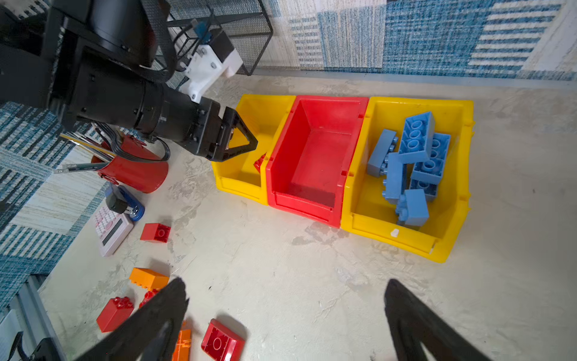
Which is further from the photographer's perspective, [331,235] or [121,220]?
[121,220]

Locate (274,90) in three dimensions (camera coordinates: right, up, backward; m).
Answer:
(-0.026, 0.207, -0.509)

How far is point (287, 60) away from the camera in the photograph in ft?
1.737

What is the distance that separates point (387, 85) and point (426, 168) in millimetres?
205

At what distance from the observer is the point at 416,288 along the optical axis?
0.255 meters

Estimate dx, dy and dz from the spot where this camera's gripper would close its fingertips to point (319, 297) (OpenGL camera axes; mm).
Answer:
(48, -107, -192)

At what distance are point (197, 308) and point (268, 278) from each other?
0.136 metres

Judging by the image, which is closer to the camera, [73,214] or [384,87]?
[384,87]

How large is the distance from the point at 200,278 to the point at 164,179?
0.884ft

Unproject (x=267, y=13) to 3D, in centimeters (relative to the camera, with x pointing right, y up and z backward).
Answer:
(-3.9, 34.4, -45.3)

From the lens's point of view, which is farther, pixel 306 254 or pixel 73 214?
pixel 73 214

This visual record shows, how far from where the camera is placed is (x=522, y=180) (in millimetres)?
262

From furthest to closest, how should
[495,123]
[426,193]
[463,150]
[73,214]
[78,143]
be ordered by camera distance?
[73,214] → [78,143] → [495,123] → [426,193] → [463,150]

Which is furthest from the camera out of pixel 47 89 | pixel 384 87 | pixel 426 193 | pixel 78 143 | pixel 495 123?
pixel 78 143

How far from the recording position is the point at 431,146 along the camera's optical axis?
0.260m

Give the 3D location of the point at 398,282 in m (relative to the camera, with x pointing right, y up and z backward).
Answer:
(0.050, -0.042, -0.089)

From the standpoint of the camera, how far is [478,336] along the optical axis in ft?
0.722

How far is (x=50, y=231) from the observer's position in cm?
55.1

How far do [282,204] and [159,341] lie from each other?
25.3cm

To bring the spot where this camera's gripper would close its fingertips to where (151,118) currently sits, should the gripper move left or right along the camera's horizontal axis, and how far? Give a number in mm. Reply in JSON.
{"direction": "left", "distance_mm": 142}

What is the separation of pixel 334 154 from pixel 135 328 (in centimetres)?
34.6

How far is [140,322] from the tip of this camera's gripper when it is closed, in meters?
0.057

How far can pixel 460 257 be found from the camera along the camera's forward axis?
0.252m

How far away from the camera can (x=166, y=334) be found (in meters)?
0.083

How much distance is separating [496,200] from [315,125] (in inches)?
11.01

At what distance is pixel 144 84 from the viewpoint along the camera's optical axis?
20.5 cm

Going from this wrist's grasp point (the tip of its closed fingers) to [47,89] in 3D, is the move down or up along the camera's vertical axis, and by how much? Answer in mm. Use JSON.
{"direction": "up", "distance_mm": 112}
